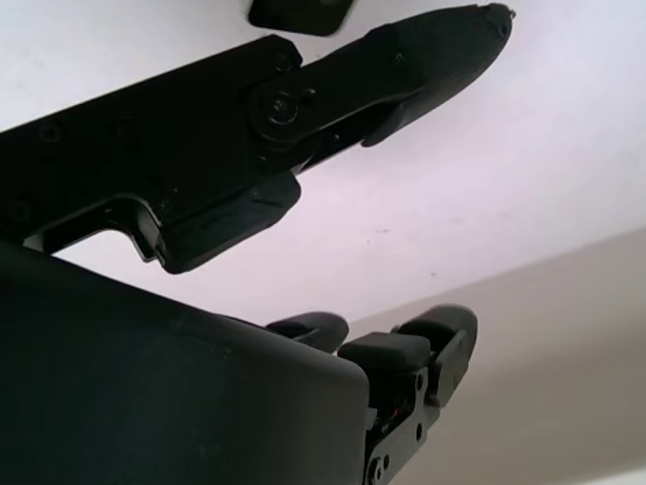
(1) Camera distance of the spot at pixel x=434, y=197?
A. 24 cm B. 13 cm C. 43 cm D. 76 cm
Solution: C
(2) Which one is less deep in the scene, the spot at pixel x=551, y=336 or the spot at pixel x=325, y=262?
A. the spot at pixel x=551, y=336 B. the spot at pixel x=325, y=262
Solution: B
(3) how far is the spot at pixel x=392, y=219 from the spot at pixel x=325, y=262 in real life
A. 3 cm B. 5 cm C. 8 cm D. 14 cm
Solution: C
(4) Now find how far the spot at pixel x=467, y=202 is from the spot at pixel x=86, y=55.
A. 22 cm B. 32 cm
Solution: B
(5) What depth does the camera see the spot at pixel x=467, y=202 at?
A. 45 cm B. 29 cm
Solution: A
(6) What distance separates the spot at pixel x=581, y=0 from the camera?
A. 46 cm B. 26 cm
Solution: B
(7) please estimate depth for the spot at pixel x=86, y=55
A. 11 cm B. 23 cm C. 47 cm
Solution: B
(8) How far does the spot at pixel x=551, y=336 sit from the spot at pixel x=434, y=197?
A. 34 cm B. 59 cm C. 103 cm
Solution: A
